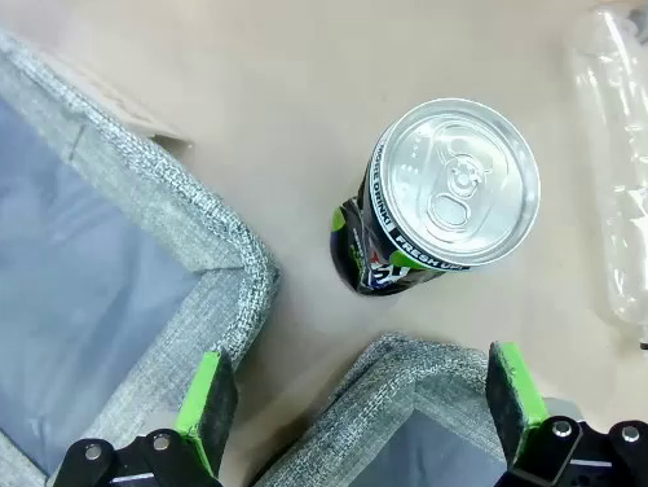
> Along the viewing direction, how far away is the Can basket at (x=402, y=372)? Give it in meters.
0.173m.
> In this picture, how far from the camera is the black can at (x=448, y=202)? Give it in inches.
Looks like 5.4in.
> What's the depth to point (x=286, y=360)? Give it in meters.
About 0.252m from the camera.
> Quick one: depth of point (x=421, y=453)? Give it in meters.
Close to 0.242m.
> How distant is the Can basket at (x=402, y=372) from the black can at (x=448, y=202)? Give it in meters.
Estimated: 0.072m.
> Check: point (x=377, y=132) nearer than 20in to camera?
yes
